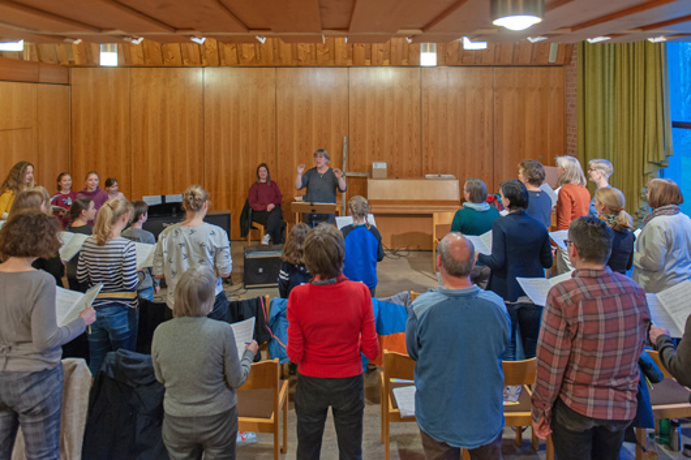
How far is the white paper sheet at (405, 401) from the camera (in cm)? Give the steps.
Endpoints: (403, 386), (403, 417)
Real size ≈ 18.2 cm
Size in pixels = 417 - 386 = 31 px
Focal length ≈ 620 px
Depth = focal length × real size / size in pixels = 620 × 18.2 / 31 = 364.0 cm
